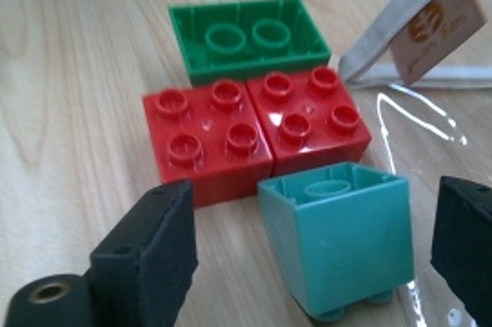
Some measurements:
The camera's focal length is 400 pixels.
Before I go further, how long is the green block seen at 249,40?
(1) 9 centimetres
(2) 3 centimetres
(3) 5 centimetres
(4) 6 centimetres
(3) 5 centimetres

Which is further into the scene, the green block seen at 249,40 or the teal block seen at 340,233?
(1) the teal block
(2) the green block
(2) the green block

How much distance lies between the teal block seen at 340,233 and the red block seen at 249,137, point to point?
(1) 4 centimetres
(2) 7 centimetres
(1) 4 centimetres

